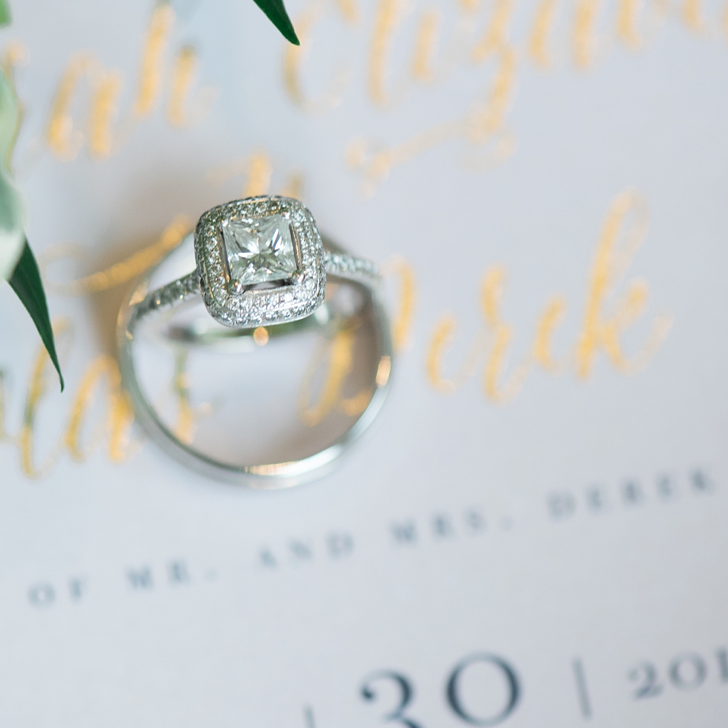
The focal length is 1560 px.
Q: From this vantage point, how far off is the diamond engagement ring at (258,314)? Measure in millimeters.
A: Approx. 121 millimeters.
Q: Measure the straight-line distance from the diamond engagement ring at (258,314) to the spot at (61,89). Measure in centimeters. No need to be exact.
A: Approx. 3 centimeters.
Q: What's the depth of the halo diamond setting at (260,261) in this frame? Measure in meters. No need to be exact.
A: Approx. 0.12 meters.
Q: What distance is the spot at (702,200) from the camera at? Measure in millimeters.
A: Approx. 133 millimeters.
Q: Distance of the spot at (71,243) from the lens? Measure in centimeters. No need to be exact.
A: Approx. 13 centimeters.
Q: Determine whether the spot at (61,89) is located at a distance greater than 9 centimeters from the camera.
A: Yes.
